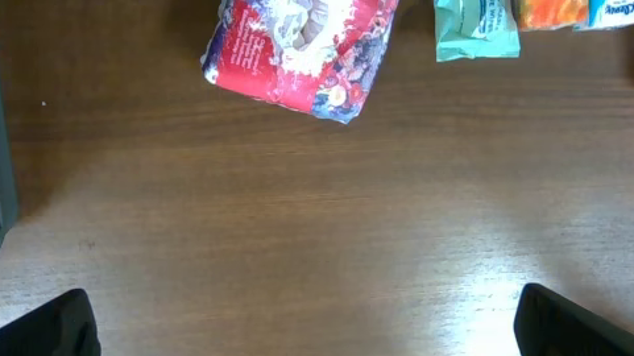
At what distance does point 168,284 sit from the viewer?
1.303 feet

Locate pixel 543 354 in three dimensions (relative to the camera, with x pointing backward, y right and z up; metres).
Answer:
(-0.088, 0.045, -0.035)

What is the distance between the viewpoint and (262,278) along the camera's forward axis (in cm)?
40.7

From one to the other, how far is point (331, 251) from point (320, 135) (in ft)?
0.363

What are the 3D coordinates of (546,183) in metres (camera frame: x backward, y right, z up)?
(-0.419, 0.223, -0.006)

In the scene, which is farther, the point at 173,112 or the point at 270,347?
the point at 270,347

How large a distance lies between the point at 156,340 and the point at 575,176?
434 mm

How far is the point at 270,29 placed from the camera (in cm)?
29.9

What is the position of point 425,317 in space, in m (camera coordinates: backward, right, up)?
(-0.436, 0.108, -0.139)

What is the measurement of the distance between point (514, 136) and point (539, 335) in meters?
0.352

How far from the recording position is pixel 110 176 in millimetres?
369

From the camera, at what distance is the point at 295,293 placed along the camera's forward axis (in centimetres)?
41.4

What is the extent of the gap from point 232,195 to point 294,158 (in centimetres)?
6.5

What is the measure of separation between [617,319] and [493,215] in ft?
0.631

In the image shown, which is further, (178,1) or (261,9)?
(178,1)

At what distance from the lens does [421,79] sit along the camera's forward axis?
381mm

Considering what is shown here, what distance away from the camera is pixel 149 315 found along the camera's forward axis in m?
0.402

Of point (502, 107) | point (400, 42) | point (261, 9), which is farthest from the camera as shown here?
point (502, 107)

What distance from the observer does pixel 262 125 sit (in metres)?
0.375

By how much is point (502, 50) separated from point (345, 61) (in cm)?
14.7

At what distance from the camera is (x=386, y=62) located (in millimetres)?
374

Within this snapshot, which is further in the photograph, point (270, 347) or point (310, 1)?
point (270, 347)

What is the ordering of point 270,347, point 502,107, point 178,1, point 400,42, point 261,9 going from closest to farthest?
point 261,9, point 178,1, point 400,42, point 502,107, point 270,347
